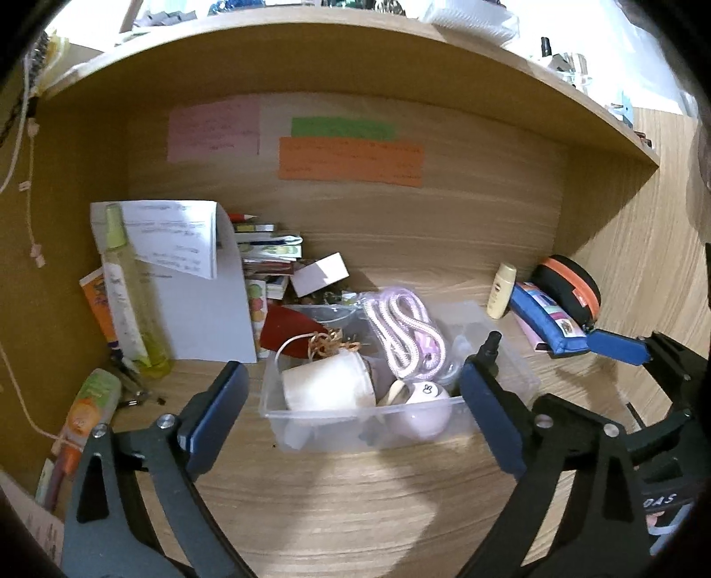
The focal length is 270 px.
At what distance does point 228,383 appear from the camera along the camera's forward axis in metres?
0.090

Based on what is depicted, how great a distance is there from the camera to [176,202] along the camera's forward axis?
0.195 m

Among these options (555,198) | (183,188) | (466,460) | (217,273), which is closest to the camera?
(466,460)

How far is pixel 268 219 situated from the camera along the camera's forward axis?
0.375 meters

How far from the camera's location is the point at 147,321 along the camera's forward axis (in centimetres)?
25.8

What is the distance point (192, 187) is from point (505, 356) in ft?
1.548

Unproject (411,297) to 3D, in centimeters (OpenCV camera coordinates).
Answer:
(6.5, 1.1, 31.3)

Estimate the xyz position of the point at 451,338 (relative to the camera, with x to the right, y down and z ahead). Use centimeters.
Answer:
(13.9, 7.3, 37.3)

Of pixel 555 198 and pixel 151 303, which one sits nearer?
pixel 151 303

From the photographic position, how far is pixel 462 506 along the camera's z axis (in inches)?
6.74

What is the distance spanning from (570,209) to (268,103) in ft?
1.825

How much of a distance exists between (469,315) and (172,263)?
14.43 inches

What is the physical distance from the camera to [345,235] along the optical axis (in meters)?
0.404

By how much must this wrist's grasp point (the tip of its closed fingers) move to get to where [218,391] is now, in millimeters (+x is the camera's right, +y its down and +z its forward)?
(-48, 2, -47)

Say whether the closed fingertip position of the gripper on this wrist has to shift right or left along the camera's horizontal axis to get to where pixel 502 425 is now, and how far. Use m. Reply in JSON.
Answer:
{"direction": "right", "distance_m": 0.048}

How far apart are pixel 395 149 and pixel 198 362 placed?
1.322ft

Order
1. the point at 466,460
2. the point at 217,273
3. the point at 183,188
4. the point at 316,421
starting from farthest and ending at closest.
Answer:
the point at 183,188, the point at 217,273, the point at 466,460, the point at 316,421

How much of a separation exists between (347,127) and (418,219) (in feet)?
0.578

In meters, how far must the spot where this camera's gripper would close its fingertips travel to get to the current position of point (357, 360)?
0.087

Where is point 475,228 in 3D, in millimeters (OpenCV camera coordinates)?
(204, -101, 425)

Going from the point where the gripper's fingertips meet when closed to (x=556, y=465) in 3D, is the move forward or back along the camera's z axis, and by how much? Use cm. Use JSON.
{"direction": "back", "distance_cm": 8.6}

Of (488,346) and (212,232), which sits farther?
(488,346)

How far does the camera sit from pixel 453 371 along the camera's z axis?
0.285 meters

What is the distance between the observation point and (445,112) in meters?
0.332

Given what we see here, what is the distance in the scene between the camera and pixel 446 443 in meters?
0.239

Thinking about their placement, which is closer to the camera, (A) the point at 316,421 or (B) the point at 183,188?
(A) the point at 316,421

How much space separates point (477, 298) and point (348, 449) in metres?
0.379
